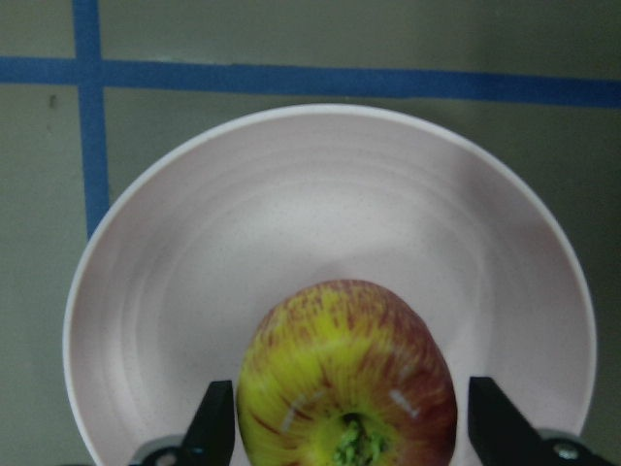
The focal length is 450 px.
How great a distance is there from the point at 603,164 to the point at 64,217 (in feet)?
0.711

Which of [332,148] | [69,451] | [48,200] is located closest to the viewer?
[332,148]

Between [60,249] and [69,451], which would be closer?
[60,249]

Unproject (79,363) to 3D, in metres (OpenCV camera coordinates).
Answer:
(-0.091, 0.051, 0.172)

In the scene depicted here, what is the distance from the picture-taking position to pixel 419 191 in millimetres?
168

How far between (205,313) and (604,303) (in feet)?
0.548

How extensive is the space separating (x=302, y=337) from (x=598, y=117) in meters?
0.141

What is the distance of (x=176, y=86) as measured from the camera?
0.172 m

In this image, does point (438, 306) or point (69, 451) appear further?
point (69, 451)

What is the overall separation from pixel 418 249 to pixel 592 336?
0.069 m

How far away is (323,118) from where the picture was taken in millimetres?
150

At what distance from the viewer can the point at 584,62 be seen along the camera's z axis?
0.166 metres

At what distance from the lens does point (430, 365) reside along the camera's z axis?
122mm

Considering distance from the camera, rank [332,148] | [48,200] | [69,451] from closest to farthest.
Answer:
1. [332,148]
2. [48,200]
3. [69,451]

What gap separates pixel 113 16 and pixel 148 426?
16.6 centimetres

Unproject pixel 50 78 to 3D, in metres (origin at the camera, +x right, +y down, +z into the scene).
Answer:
(-0.102, -0.059, 0.173)

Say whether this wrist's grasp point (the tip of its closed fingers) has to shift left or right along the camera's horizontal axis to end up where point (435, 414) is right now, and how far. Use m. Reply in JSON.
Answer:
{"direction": "right", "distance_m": 0.021}

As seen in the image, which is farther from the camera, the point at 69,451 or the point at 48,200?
the point at 69,451

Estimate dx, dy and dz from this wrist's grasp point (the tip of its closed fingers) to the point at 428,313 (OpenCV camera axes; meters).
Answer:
(0.035, -0.025, 0.026)

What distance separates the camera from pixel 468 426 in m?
0.129

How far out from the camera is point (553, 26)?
0.163 metres

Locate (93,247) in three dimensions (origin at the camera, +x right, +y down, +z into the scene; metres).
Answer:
(-0.078, 0.005, 0.158)

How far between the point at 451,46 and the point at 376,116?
0.047m

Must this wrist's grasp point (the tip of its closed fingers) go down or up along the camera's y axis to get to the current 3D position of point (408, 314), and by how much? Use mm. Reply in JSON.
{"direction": "up", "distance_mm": 33}

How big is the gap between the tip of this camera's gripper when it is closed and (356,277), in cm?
4.6

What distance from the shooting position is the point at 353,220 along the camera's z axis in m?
0.176

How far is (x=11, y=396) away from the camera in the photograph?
0.674 feet
